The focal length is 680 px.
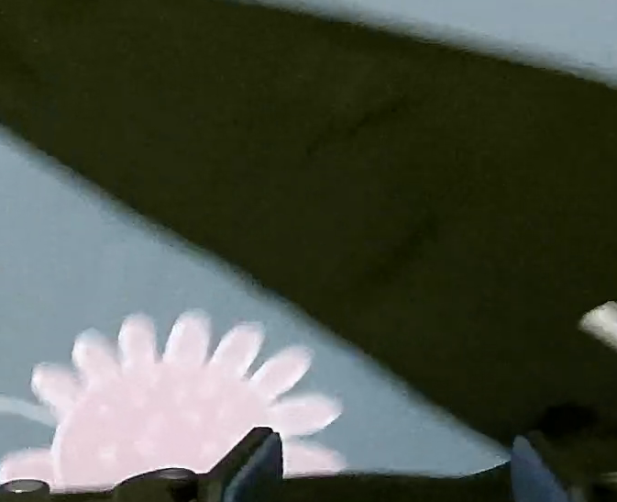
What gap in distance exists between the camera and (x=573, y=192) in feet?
1.106

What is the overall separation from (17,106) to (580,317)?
0.389 m

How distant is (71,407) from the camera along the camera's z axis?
290mm

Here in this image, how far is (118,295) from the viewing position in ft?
1.086

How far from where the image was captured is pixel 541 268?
0.307 m

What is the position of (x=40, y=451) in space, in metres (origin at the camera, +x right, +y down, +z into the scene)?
(-0.121, 0.086, 0.276)

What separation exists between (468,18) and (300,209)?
23.1 cm

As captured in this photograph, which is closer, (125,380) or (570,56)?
(125,380)

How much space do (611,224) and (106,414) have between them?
260mm

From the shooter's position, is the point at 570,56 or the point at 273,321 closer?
the point at 273,321

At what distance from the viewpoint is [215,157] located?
385mm

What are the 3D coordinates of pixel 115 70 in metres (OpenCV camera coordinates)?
(-0.139, -0.127, 0.457)

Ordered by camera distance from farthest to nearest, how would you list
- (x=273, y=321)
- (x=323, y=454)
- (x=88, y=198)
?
(x=88, y=198)
(x=273, y=321)
(x=323, y=454)

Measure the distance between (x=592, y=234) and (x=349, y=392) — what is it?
145 mm

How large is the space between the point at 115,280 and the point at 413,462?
0.176 metres

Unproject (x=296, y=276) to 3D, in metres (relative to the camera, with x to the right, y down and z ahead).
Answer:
(-0.006, 0.012, 0.321)

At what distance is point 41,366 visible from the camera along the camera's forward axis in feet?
1.005

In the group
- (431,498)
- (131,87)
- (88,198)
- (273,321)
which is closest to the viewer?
(431,498)

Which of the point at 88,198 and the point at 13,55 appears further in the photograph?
the point at 13,55

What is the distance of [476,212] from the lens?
1.100 feet

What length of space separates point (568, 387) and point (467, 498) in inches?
2.75

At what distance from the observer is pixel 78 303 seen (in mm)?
330

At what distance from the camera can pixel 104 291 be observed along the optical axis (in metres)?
0.334
